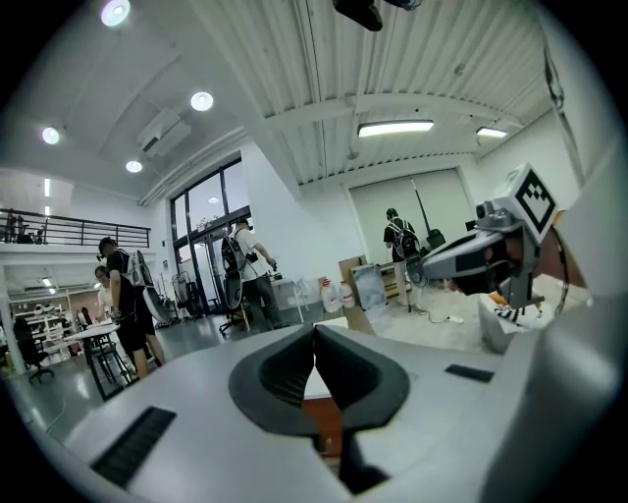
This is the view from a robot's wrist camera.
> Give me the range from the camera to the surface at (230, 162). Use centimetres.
410.1 cm.
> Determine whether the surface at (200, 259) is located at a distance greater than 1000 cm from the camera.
Nope.
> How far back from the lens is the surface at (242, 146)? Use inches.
143.6 in.
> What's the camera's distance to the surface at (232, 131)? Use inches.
128.4 in.
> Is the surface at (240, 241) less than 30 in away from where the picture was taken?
Nope.
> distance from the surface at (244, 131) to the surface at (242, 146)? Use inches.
18.6 in.
